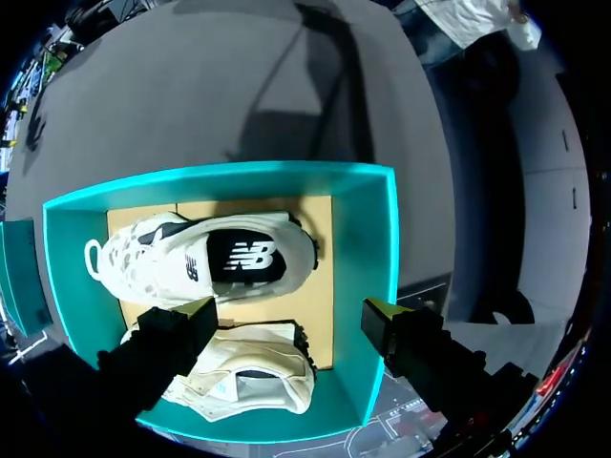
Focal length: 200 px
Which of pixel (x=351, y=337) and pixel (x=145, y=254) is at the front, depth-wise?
Pixel (x=145, y=254) is closer to the camera.
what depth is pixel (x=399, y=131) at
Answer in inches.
Around 11.5 in.
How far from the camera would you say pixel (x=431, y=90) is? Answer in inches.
I'd say 12.1 in.
